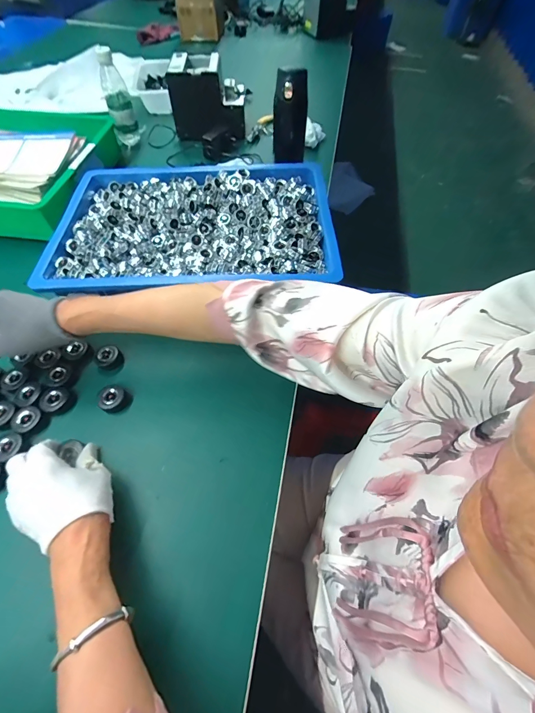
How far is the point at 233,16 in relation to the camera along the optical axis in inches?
49.19

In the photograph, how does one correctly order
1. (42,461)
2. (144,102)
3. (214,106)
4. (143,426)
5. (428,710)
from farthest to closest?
1. (144,102)
2. (214,106)
3. (143,426)
4. (42,461)
5. (428,710)

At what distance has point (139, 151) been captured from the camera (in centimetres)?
84.5

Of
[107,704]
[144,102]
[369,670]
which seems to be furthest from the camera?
[144,102]

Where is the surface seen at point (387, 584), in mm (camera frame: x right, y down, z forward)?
(108, 205, 291)

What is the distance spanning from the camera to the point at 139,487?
39.4cm

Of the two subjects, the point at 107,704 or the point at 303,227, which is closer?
the point at 107,704

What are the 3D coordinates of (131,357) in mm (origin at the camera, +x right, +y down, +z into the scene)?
(-209, 2, 499)

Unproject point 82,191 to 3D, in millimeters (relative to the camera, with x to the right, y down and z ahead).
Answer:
(-329, -294, 576)

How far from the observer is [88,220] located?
0.556 meters

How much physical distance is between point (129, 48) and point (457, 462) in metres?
1.621

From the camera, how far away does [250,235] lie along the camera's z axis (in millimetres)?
536

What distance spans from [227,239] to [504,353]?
453 millimetres

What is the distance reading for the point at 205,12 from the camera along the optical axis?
112.5 cm

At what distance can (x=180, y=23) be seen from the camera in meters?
1.180

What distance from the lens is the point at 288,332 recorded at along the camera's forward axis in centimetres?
34.0

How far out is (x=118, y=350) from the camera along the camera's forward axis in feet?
1.618

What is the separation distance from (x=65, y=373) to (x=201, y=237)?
1.000ft

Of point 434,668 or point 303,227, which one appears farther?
point 303,227

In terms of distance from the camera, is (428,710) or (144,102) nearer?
(428,710)

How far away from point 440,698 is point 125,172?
2.584 feet

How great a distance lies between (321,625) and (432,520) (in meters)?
0.251

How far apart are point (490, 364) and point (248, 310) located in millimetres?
226
